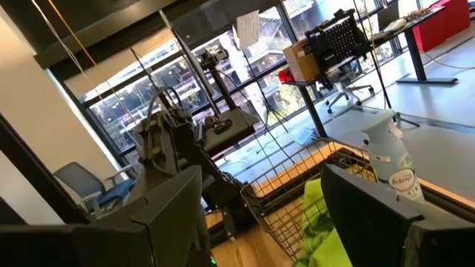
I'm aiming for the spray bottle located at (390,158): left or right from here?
Right
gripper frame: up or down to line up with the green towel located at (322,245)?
Down
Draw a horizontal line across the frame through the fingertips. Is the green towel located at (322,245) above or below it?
Below
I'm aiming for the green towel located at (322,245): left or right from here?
Right
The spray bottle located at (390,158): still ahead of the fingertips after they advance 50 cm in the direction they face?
No
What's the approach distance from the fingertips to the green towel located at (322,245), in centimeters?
Around 24.6 cm
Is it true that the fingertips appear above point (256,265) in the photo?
Yes
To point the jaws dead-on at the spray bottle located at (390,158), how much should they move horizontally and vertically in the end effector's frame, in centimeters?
Right by 22.6 cm, down by 11.7 cm
